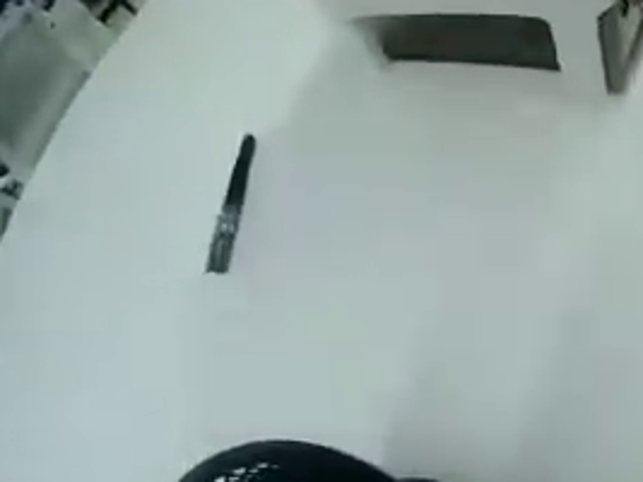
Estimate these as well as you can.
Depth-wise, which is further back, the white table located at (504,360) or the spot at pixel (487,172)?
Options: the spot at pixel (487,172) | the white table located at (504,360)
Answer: the spot at pixel (487,172)
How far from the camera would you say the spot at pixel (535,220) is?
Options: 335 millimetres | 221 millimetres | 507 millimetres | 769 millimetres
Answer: 221 millimetres
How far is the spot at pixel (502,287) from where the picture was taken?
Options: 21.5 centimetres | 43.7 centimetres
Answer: 21.5 centimetres
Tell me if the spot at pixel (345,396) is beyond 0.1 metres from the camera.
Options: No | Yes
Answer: Yes
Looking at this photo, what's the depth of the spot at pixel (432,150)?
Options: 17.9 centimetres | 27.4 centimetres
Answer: 27.4 centimetres
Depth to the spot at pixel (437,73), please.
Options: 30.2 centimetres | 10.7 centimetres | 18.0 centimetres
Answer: 30.2 centimetres
